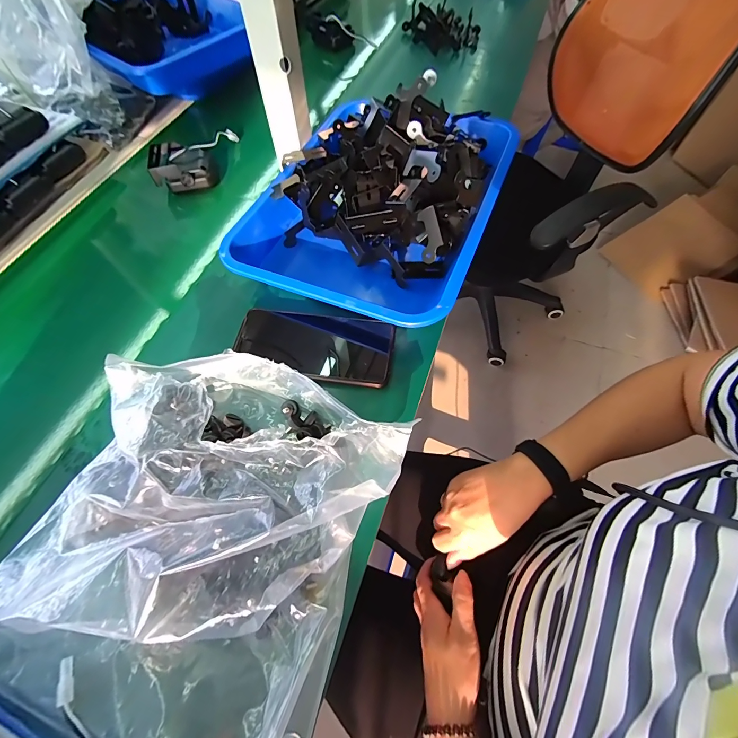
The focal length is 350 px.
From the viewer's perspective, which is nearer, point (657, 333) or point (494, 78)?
point (494, 78)

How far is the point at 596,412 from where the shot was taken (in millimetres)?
381

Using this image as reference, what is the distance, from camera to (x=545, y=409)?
1098 mm

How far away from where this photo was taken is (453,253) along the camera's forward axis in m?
0.41

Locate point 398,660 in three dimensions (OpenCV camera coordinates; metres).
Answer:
(0.035, 0.342, 0.408)

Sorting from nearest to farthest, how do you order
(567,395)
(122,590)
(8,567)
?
(122,590)
(8,567)
(567,395)

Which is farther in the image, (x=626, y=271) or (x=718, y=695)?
(x=626, y=271)

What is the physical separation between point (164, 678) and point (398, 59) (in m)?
1.03

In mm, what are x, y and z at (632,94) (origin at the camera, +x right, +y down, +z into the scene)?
(594, -618, 782)

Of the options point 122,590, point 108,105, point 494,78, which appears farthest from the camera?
point 494,78

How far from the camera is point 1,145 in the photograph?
44.1cm

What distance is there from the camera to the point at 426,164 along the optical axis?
0.34 meters

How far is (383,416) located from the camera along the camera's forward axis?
12.70 inches

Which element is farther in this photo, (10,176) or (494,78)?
(494,78)

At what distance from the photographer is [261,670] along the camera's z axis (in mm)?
239

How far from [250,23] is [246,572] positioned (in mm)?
521

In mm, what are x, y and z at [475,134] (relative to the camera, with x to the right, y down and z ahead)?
(150, -329, 487)

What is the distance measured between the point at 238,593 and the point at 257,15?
530 millimetres

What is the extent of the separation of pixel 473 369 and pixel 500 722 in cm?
95.3

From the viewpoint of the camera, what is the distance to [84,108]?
1.753 feet

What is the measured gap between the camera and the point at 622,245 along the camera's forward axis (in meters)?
1.35

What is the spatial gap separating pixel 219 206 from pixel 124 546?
19.13 inches

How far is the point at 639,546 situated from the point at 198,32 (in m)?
0.98
